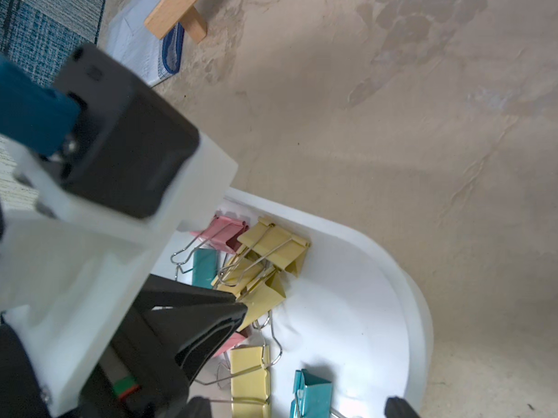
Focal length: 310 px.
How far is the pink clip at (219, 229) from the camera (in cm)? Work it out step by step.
Real span ≈ 2.8 cm
Edges: (211, 246), (227, 216)
Span in pixels = √((227 − 211)² + (246 − 216)²) = 34 px
Distance from the camera = focal length × real span ÷ span in pixels = 310 × 2.8 ÷ 34 = 25.5 cm
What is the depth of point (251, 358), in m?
0.225
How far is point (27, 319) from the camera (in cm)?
9.9
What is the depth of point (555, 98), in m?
0.149
